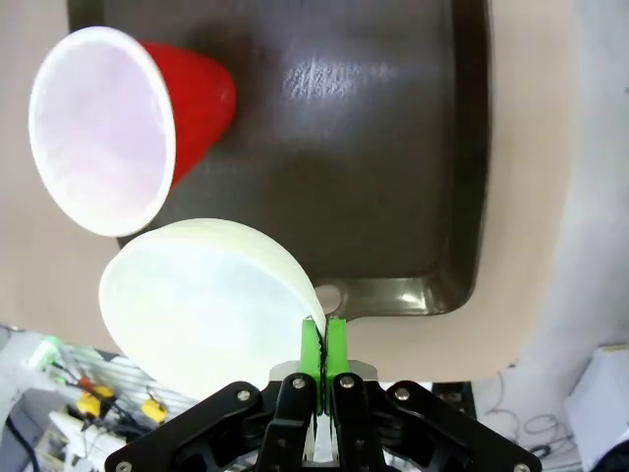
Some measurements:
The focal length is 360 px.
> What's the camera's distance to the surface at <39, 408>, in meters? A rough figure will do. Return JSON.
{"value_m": 2.92}
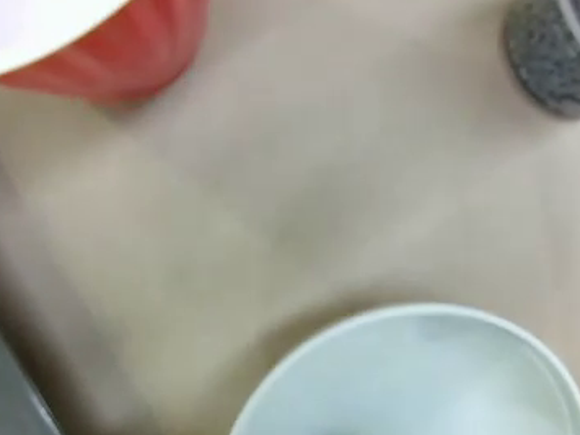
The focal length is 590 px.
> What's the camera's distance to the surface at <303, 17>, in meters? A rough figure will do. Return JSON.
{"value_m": 0.20}
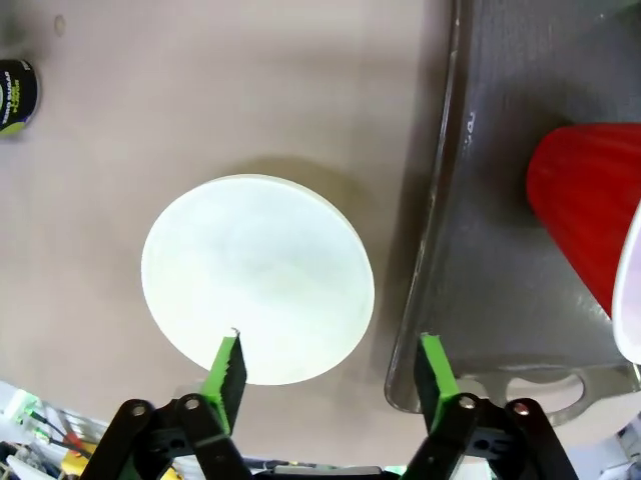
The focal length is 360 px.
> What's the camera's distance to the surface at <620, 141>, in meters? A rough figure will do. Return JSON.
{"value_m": 0.10}
